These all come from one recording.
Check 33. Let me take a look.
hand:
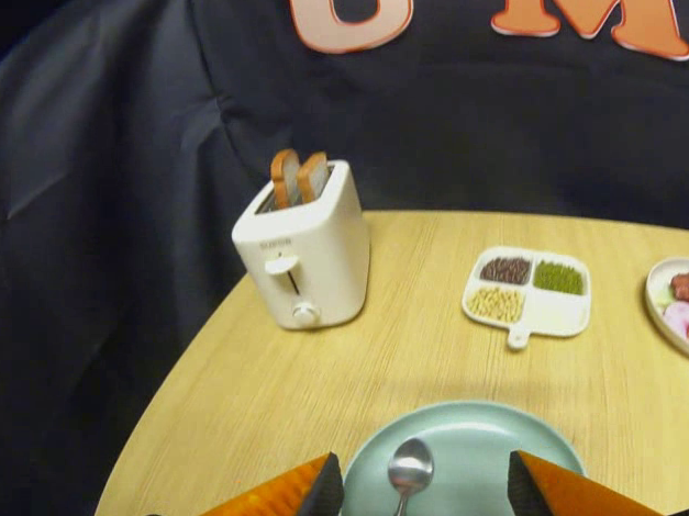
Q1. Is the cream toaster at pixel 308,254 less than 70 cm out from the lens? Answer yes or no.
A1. yes

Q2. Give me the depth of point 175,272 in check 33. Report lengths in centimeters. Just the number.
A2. 89.6

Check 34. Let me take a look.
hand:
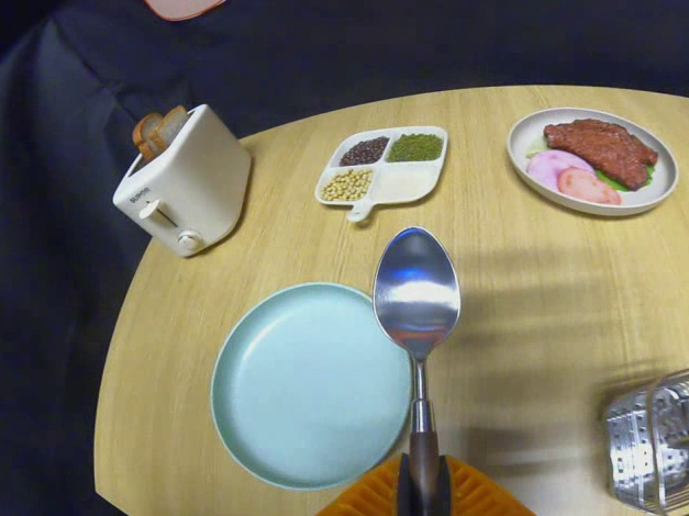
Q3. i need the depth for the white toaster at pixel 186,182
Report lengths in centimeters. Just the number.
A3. 41.5

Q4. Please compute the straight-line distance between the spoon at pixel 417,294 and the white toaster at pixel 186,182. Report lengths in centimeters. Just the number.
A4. 37.4

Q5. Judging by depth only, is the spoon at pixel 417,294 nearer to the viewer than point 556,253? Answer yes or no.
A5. yes

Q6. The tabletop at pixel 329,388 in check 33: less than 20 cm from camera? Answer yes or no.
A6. no

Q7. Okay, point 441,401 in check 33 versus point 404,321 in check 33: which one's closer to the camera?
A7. point 441,401 in check 33

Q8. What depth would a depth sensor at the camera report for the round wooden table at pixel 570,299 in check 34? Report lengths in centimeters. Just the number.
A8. 26.0

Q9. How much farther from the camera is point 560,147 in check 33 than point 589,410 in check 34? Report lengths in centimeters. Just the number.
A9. 34.4

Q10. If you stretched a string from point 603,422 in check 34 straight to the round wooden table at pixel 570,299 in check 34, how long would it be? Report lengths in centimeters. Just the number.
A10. 12.4

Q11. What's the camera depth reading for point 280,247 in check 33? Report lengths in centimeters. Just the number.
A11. 37.3

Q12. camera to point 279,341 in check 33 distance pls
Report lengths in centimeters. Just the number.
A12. 44.7

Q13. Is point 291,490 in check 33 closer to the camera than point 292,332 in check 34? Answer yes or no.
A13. yes

